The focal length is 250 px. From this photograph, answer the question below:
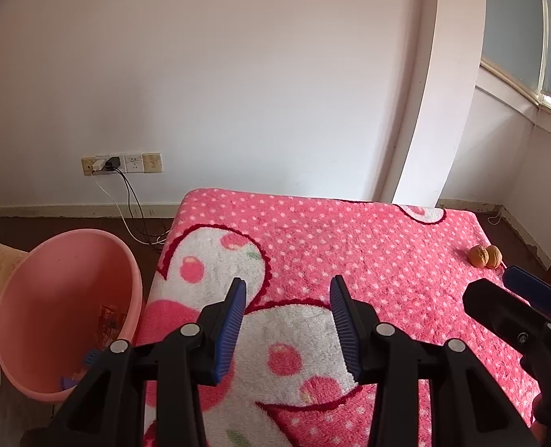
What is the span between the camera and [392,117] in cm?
86.8

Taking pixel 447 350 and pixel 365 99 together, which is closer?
pixel 447 350

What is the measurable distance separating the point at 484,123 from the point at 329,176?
1026 millimetres

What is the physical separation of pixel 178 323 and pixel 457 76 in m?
1.115

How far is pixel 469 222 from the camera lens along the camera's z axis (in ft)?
1.182

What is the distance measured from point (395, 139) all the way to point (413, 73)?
303mm

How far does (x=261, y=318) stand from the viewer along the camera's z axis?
0.224m

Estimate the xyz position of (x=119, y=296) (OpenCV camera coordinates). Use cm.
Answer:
(-22.9, 10.6, 30.0)

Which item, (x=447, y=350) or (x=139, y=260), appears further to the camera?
(x=139, y=260)

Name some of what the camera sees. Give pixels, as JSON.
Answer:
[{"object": "pink basin", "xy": [65, 308]}]

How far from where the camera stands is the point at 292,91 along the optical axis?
799 mm

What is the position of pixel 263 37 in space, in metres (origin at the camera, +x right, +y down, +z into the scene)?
(-0.048, -0.632, 0.668)

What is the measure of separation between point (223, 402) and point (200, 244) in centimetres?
17.8

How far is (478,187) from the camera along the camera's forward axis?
4.021 feet

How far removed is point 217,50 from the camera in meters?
0.682

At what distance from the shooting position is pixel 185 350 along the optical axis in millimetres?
69

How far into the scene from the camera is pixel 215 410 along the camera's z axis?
14.8 centimetres

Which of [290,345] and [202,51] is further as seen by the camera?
[202,51]
